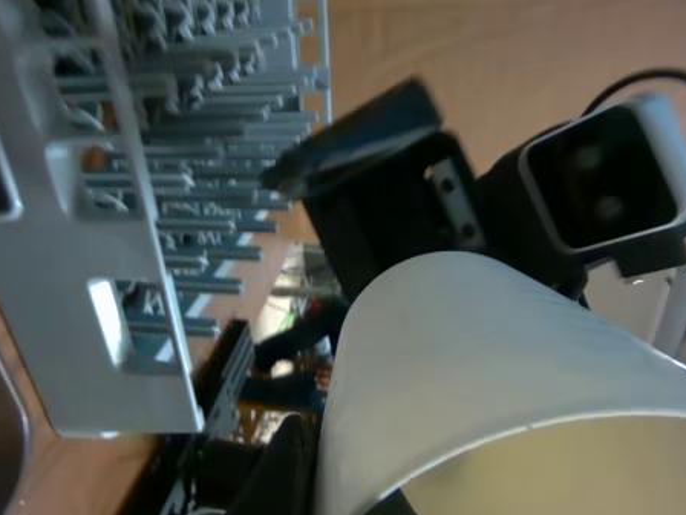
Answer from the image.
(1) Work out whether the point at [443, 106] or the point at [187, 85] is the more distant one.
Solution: point at [443, 106]
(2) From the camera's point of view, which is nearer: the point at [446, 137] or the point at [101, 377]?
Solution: point at [446, 137]
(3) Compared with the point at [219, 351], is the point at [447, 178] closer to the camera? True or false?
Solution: true
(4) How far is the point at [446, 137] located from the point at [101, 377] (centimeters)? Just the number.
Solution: 23
